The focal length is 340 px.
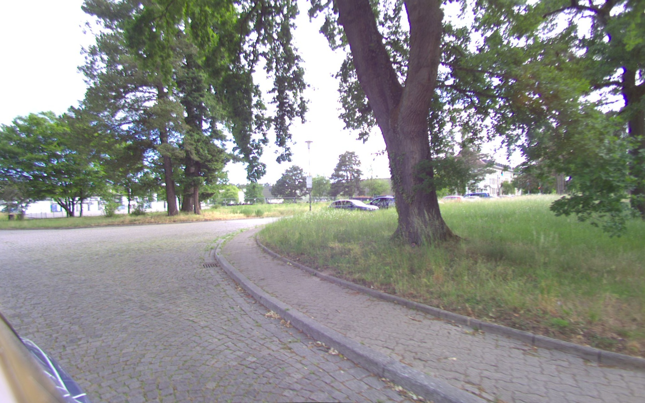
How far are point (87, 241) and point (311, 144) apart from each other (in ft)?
45.8

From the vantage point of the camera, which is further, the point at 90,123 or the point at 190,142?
the point at 190,142

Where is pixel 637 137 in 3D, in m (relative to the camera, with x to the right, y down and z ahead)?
(5.05, -0.96, 5.28)

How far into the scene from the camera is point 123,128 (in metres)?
28.3

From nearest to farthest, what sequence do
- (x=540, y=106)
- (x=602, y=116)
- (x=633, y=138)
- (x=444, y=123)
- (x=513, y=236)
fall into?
(x=633, y=138) → (x=602, y=116) → (x=540, y=106) → (x=513, y=236) → (x=444, y=123)

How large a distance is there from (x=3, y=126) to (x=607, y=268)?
164ft

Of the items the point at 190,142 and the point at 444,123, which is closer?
the point at 444,123

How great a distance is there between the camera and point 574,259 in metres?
6.32

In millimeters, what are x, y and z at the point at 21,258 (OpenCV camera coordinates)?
(-8790, 1683, 9958)

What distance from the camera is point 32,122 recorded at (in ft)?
116

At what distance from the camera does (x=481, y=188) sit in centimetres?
859

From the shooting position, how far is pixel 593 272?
18.7 feet

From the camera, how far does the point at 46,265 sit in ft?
28.2

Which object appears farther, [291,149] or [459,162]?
[291,149]

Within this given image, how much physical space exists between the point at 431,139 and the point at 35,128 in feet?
138

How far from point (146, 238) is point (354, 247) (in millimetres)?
11577

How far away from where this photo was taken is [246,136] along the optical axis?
12627 mm

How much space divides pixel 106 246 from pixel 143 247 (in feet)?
5.48

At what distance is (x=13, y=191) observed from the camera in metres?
31.3

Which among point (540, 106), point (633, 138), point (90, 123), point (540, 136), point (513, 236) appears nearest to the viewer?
point (633, 138)

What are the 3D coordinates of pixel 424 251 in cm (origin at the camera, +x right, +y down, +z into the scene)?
(230, 106, 723)

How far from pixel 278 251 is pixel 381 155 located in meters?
3.96

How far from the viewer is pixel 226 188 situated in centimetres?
5417
